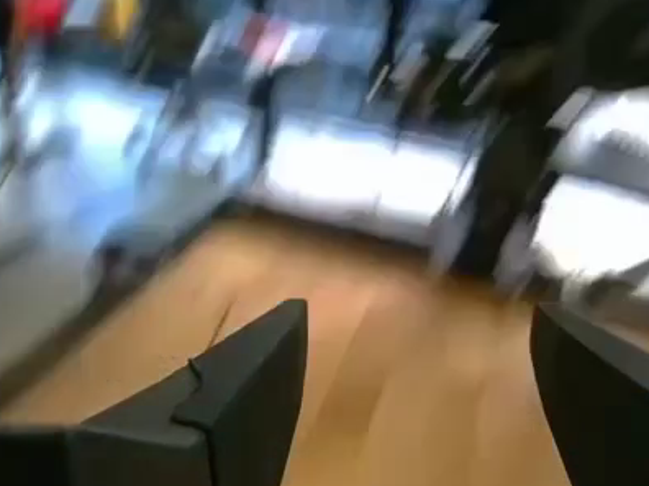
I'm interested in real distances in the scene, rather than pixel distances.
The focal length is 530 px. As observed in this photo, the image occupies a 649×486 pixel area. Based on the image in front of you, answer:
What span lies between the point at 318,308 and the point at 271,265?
0.112 m

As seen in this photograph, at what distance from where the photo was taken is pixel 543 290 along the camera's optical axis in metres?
0.688

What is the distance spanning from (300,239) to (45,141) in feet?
9.525

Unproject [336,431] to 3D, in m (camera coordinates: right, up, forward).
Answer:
(0.012, -0.170, 0.482)

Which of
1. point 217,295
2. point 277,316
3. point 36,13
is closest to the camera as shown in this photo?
point 277,316

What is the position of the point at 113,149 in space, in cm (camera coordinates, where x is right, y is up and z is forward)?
(-123.3, 55.3, 323.2)

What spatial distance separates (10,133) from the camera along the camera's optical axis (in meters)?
3.070

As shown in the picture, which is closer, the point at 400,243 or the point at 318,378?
the point at 318,378

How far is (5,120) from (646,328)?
10.844ft

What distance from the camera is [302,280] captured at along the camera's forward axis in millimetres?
694

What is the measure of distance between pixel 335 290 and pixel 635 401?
61.6 centimetres

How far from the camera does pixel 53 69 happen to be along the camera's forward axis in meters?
3.102

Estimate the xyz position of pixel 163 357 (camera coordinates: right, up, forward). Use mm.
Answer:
(-160, -114, 547)

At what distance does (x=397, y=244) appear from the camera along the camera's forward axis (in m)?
0.758

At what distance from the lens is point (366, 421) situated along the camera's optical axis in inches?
19.51

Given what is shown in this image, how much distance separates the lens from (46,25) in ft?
7.725

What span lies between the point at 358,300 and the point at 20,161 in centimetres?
306.0

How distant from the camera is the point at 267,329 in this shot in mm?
91

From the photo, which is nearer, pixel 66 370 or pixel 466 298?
pixel 66 370

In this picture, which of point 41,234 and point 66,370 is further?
point 41,234

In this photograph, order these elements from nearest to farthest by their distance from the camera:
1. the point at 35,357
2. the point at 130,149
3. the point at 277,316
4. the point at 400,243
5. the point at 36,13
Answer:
the point at 277,316, the point at 35,357, the point at 400,243, the point at 36,13, the point at 130,149

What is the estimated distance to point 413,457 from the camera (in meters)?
0.462
